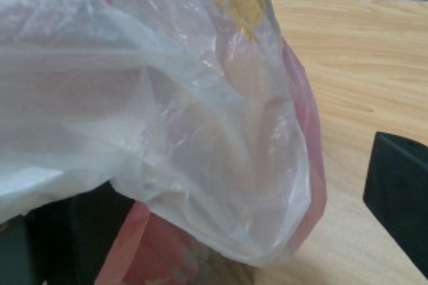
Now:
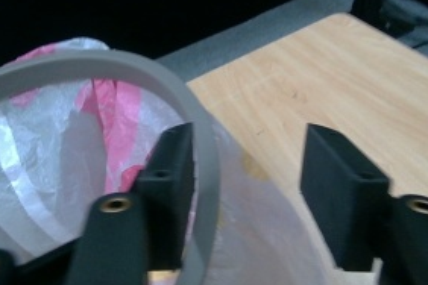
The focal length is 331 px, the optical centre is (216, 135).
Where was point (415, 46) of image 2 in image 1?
hidden
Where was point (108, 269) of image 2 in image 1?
on the gripper
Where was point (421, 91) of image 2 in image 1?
[299, 19]
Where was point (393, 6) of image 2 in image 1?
hidden
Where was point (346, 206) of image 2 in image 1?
on the gripper
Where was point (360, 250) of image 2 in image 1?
on the gripper
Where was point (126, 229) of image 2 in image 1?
on the gripper
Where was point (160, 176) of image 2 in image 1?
on the gripper
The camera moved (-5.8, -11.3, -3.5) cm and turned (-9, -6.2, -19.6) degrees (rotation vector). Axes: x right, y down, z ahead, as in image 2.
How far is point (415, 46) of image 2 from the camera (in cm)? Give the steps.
In image 1: hidden, so can't triangulate
Depth by eye ≈ 139.8 cm
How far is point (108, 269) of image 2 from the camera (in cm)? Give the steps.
In image 1: it moves with the camera, so can't triangulate
Depth by eye ≈ 5.4 cm
